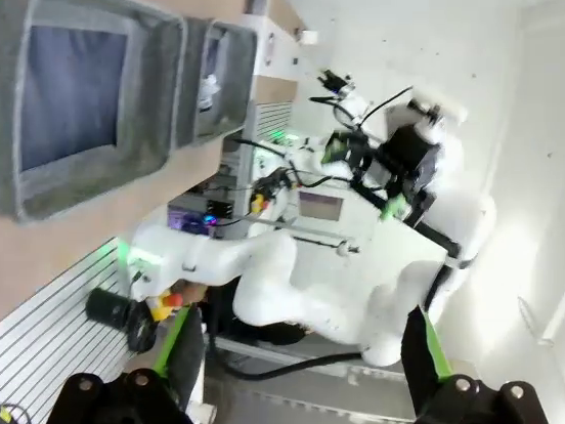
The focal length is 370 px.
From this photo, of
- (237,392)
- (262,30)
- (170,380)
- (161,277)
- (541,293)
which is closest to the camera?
(170,380)

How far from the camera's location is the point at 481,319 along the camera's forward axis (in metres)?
2.677

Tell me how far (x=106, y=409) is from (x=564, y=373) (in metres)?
2.304

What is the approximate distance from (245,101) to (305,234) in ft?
8.417

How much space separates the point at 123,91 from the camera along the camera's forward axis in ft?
1.581

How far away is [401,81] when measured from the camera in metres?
3.078

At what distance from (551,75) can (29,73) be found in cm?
317.8

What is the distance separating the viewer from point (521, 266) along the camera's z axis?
2.297 metres

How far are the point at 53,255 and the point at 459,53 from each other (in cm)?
341.0

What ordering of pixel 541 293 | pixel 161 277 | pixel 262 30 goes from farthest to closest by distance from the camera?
pixel 541 293, pixel 262 30, pixel 161 277

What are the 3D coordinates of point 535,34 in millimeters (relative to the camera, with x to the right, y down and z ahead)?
(2199, -1576, 2445)

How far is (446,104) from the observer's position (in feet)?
1.414

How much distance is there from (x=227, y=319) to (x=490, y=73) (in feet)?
10.103

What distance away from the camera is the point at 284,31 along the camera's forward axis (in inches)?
79.35

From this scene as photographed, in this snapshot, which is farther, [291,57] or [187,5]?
[291,57]

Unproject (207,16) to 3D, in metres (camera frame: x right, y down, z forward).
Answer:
(-0.154, -0.401, 0.683)

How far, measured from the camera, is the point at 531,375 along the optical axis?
5.828ft

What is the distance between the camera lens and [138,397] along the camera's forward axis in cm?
9.0

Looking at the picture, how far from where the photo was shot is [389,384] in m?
3.433

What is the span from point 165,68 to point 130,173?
0.515ft

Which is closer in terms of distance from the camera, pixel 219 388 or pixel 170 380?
pixel 170 380

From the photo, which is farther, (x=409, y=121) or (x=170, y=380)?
(x=409, y=121)

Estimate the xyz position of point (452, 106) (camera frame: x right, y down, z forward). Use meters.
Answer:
(0.218, -0.137, 0.431)
